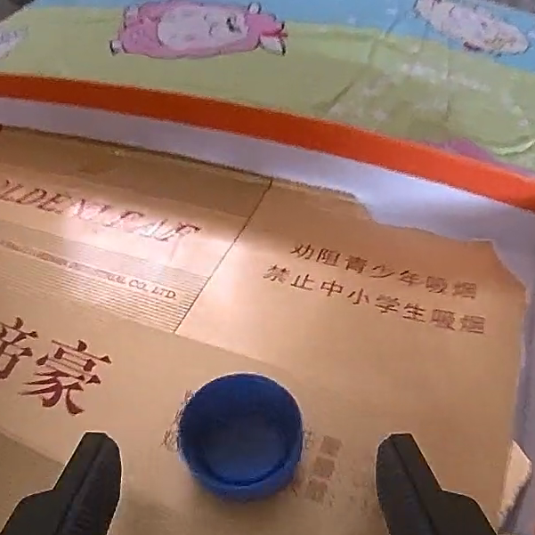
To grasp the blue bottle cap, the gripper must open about 3 cm.
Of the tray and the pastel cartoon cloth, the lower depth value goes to the tray.
